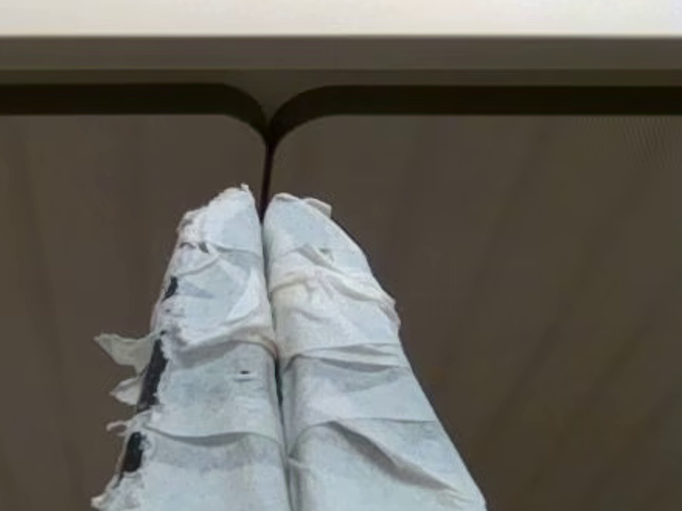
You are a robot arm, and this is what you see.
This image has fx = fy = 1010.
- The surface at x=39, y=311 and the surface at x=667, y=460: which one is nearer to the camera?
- the surface at x=39, y=311
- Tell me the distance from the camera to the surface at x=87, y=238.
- about 42.3 cm
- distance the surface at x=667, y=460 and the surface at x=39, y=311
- about 41.1 cm
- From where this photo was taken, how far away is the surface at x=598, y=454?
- about 65.4 cm
